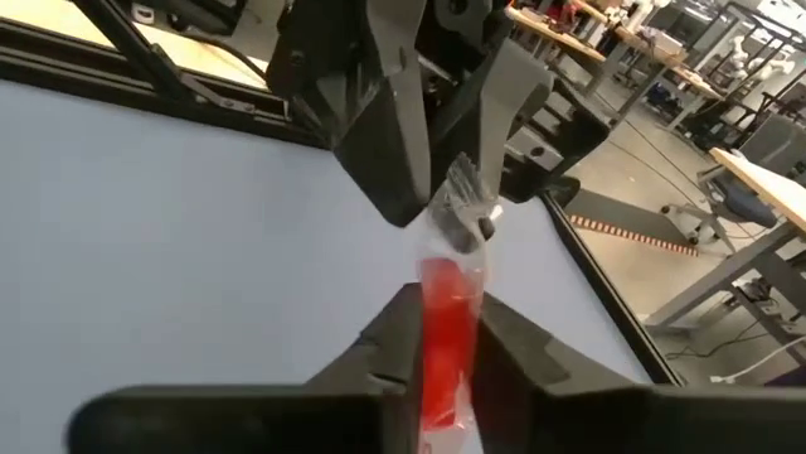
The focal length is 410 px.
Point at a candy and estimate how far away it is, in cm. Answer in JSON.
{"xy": [443, 284], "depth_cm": 9.2}
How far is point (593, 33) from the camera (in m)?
3.39
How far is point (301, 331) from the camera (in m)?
0.31
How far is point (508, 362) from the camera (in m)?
0.07
